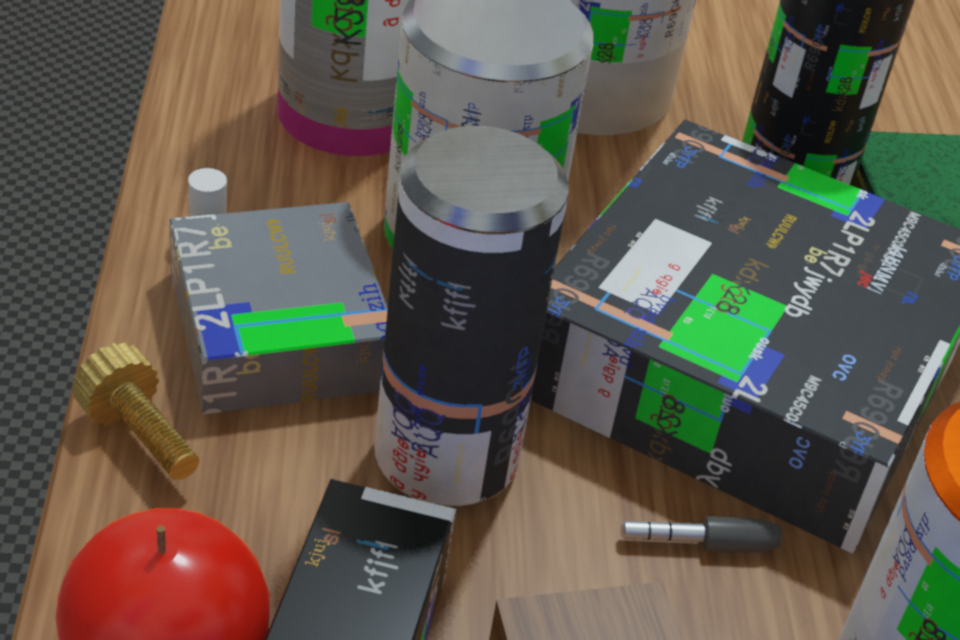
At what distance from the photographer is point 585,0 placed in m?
0.70

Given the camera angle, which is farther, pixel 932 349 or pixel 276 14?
pixel 276 14

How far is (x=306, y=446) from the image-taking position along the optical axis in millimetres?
579

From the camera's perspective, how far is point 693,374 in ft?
1.84

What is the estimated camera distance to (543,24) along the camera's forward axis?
1.984 ft

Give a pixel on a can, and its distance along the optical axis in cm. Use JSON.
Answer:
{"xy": [466, 311], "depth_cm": 49.7}

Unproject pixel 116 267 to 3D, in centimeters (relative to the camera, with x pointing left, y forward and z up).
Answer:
(14.7, 64.1, 2.1)

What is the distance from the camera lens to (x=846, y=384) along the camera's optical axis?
1.856ft

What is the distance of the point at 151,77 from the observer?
0.74 metres

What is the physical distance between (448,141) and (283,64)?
0.736ft

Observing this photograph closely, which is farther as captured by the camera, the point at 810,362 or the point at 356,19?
the point at 356,19

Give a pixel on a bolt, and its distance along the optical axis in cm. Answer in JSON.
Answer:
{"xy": [128, 399], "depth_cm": 56.1}

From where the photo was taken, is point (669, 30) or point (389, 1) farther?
point (669, 30)

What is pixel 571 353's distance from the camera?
0.58m

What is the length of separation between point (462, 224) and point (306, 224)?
0.17 meters

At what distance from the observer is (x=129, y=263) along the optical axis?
0.64 meters

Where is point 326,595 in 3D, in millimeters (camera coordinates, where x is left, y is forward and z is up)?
(47, 484, -84)

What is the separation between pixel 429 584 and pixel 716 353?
0.479 ft

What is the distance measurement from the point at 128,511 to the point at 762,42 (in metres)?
0.44
